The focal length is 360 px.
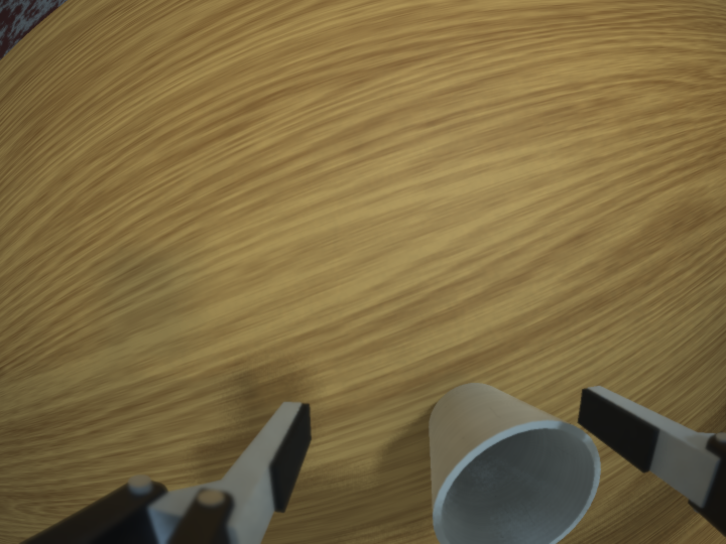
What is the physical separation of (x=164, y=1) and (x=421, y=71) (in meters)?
0.20

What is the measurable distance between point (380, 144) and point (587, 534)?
0.31m

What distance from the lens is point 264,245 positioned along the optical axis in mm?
191

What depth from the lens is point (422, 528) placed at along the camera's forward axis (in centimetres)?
18.9

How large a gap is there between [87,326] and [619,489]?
0.39m

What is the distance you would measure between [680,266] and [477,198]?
0.529 feet

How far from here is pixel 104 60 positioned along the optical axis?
0.20 meters

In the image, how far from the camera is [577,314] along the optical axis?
0.615 ft

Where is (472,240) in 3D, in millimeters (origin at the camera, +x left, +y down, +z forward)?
(-59, -17, 189)

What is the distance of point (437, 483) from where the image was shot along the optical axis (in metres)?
0.12

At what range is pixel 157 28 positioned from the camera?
19.4 centimetres

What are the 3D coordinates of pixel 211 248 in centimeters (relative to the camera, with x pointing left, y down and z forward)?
(8.5, -1.3, 19.2)

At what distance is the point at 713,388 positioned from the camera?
184 mm

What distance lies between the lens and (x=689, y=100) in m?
0.18

